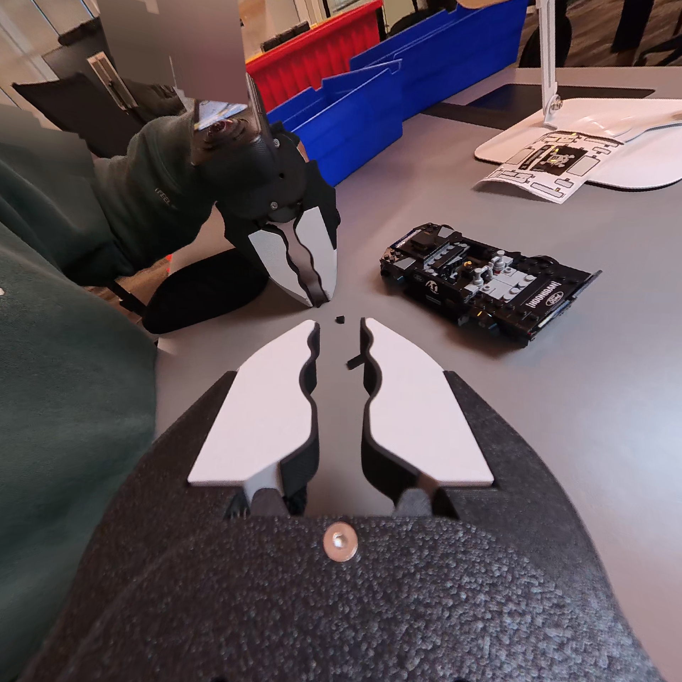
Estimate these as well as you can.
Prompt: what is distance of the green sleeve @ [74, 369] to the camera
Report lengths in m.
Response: 0.227 m, roughly.

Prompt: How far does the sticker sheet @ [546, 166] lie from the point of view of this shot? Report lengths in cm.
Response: It's roughly 30.5 cm from the lens.

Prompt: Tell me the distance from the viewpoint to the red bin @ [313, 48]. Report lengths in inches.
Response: 26.1 in.

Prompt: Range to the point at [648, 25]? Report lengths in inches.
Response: Maybe 81.9 in.

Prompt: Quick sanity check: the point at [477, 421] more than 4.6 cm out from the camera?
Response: yep

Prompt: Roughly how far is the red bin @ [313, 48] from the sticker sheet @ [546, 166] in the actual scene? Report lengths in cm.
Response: Roughly 67.1 cm.

